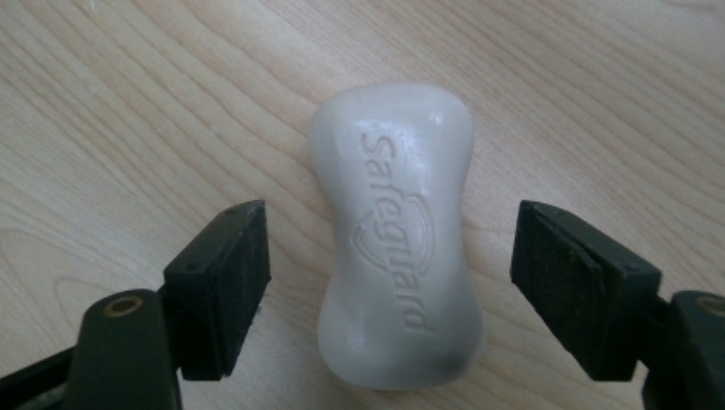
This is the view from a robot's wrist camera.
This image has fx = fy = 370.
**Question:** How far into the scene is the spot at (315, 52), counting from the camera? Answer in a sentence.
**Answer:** I'd estimate 13.7 cm.

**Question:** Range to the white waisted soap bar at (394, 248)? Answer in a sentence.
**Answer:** Its depth is about 10.2 cm.

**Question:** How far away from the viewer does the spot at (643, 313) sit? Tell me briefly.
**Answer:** 6.6 cm.

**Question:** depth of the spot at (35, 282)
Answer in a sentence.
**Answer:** The spot at (35, 282) sits about 13.9 cm away.

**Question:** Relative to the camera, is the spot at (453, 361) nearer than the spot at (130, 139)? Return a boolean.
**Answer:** True

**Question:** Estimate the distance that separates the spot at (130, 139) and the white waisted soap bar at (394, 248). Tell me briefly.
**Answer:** Estimated: 10.9 cm.

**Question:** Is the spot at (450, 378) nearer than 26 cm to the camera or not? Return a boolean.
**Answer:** True

